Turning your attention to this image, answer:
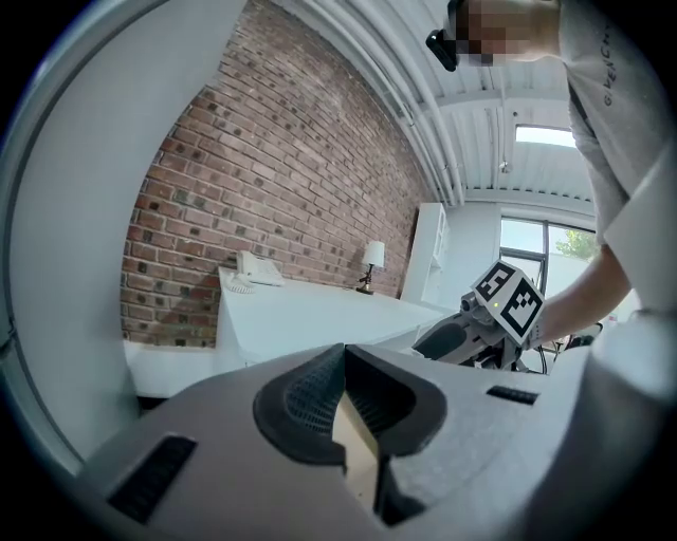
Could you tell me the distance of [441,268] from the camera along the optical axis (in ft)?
6.83

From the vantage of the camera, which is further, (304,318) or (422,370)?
(304,318)

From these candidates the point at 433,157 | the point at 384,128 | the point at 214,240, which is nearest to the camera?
the point at 214,240

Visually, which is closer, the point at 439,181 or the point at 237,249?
the point at 237,249

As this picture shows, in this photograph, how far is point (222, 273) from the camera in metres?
0.47

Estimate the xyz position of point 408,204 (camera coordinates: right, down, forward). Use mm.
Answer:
(763, -725, 1654)

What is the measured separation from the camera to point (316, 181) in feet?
2.70

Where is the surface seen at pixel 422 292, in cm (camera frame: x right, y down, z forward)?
(86.5, 25.3, 158.2)

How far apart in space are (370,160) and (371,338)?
1.28m

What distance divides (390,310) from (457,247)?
8.003 ft

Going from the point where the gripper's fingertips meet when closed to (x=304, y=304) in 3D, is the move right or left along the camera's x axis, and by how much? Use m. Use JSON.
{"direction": "left", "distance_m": 0.108}

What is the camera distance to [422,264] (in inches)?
64.19

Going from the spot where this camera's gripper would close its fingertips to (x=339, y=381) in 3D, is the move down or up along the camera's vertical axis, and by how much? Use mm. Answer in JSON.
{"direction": "down", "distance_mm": 19}

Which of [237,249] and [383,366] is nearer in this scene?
[383,366]

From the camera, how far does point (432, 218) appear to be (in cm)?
163.2

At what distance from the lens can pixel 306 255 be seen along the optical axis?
2.847 ft

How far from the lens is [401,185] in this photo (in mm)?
1477

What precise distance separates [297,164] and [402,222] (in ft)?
4.07

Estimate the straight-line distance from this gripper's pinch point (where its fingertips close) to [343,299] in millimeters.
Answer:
566

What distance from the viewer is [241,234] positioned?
0.61 metres

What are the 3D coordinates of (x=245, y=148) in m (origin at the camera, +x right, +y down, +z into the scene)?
(-0.413, -0.523, 0.535)

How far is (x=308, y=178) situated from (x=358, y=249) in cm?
60.3

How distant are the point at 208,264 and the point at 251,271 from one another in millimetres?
261

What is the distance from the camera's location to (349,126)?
886 millimetres

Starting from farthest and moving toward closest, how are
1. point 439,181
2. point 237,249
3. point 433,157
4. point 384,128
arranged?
point 439,181 → point 433,157 → point 384,128 → point 237,249

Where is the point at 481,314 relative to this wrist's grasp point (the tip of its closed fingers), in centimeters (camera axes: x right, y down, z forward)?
(17.3, 0.6, 5.2)

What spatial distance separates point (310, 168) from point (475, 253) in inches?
108.09
